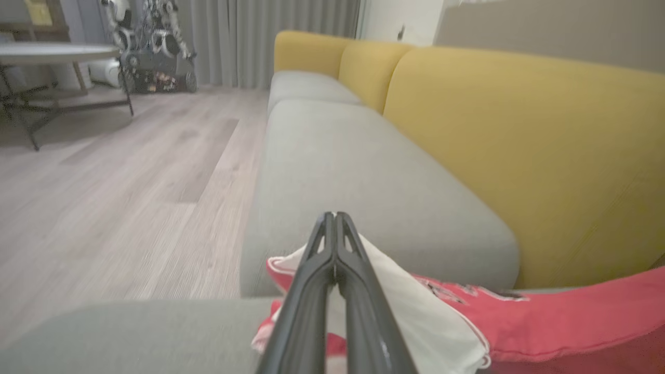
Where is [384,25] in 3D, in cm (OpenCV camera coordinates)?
(45.0, -150.2, 217.4)

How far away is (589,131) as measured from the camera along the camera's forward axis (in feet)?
1.469

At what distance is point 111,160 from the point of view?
1.246m

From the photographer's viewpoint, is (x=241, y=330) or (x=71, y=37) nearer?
(x=241, y=330)

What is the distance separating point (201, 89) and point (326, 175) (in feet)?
9.631

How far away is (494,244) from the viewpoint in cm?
50.2

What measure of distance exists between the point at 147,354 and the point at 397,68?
4.593 ft

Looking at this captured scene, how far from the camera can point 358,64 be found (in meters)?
1.791

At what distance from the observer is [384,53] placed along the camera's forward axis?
142.0cm

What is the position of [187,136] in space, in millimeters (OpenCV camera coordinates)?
(-941, -399, 1621)

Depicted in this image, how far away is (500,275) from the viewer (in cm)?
51.0

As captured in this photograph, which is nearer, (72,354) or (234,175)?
(72,354)

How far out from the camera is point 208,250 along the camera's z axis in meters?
0.838

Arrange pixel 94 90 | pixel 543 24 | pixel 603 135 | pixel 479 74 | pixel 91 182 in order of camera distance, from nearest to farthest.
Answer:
1. pixel 603 135
2. pixel 479 74
3. pixel 543 24
4. pixel 91 182
5. pixel 94 90

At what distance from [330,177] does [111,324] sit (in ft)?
1.442

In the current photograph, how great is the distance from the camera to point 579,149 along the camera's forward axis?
462 millimetres

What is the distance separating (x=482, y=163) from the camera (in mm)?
690

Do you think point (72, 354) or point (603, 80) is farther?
point (603, 80)

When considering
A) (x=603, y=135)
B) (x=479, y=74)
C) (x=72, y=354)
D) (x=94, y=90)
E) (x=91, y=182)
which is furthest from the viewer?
(x=94, y=90)

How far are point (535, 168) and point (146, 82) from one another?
10.142ft

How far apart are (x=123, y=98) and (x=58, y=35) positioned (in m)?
0.615

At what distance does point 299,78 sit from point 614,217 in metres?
1.916

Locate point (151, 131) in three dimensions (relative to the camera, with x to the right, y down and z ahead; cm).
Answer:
(-119.0, -43.9, 163.0)
